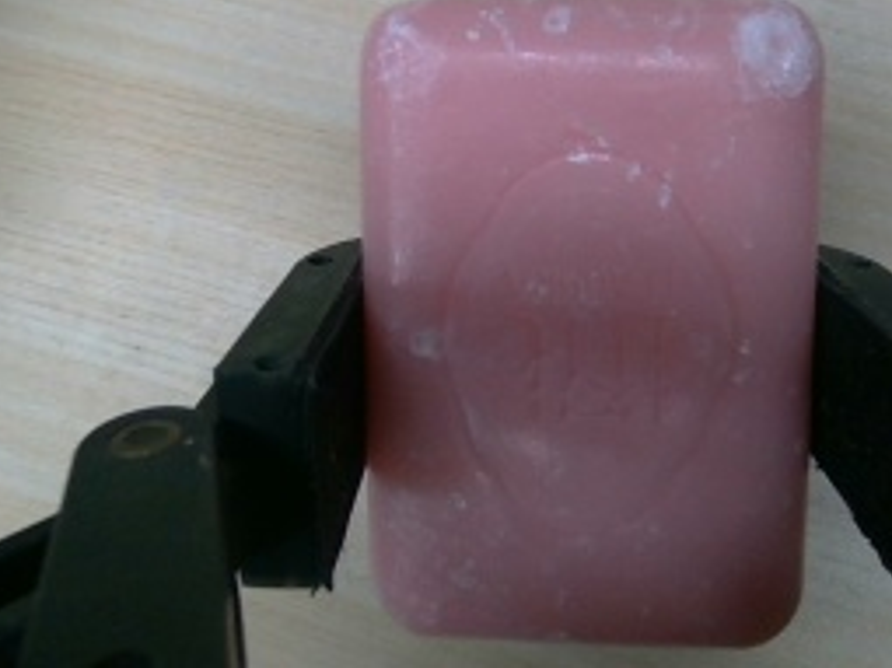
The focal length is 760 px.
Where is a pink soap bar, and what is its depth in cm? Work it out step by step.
Location: (592, 127)
Endpoints: (369, 320), (809, 320)
Size in the image = 809 - 369 = 440 px
True size ≈ 4.8 cm
Depth = focal length * true size / size in the image = 760 * 4.8 / 440 = 8.3 cm
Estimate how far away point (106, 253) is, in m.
0.136
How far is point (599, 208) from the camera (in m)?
0.080
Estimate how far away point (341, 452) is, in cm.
7.9
